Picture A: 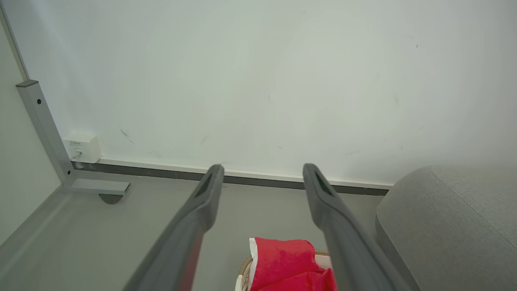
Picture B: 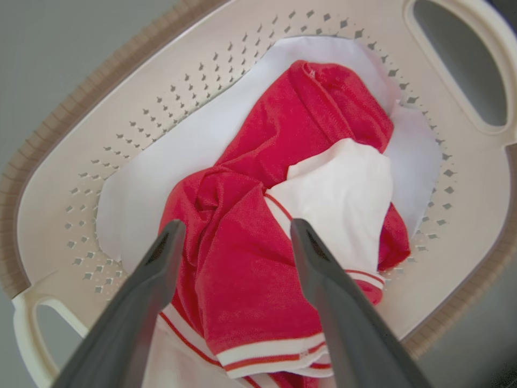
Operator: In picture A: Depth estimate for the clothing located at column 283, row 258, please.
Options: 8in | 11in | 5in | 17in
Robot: 17in
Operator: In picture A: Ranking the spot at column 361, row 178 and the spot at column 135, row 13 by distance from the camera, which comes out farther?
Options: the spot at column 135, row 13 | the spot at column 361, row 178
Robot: the spot at column 361, row 178
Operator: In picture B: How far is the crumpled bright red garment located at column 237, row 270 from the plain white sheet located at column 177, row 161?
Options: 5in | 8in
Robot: 5in
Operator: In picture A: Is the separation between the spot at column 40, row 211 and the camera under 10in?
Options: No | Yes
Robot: No
